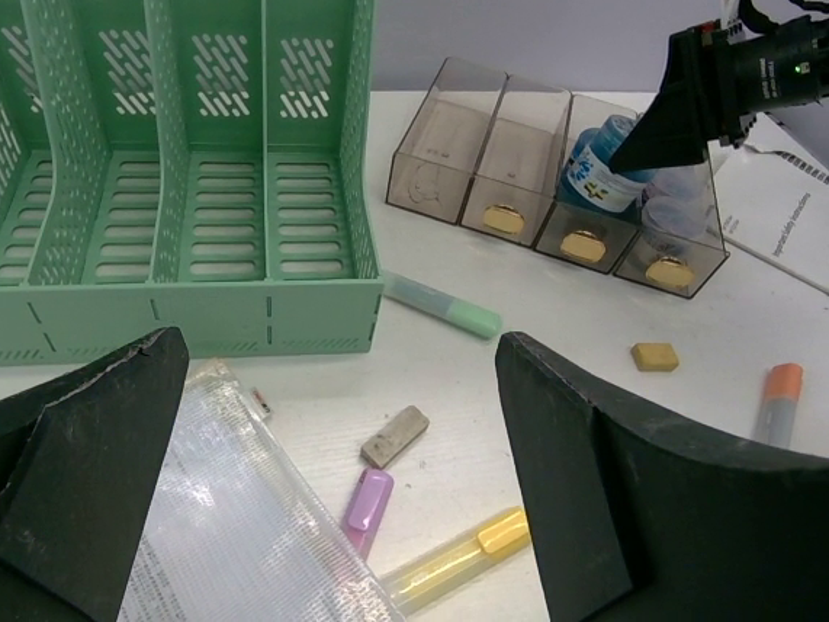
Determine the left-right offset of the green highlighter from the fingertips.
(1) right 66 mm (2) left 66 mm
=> (1)
